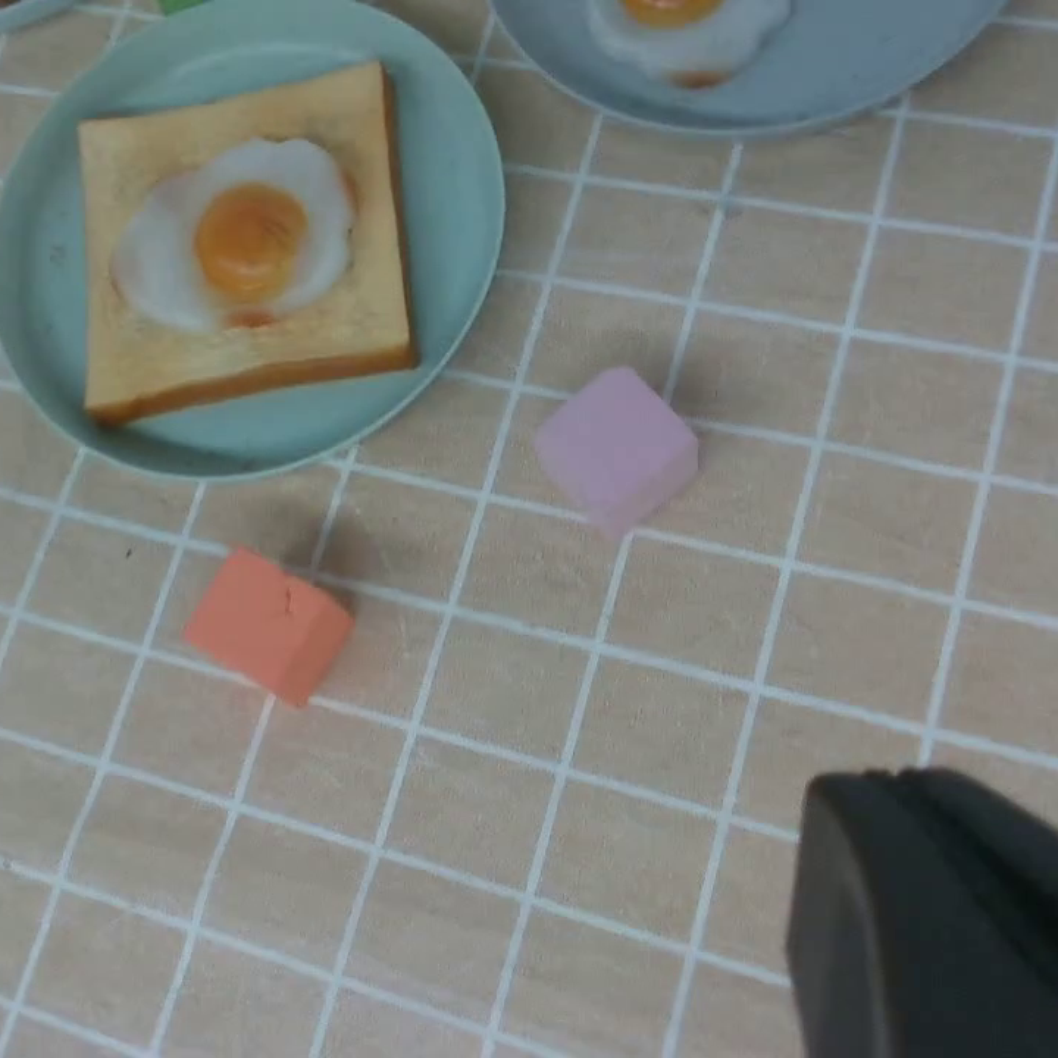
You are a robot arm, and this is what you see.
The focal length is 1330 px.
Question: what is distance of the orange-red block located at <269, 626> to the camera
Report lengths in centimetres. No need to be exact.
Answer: 40cm

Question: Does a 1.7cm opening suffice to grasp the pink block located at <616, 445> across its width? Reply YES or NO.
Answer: NO

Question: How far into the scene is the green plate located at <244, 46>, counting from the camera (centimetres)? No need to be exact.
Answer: 49cm

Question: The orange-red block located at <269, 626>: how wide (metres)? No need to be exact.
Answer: 0.05m

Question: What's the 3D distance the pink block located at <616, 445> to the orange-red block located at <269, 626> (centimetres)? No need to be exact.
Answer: 12cm

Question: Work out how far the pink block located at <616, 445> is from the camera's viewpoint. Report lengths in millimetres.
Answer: 393mm

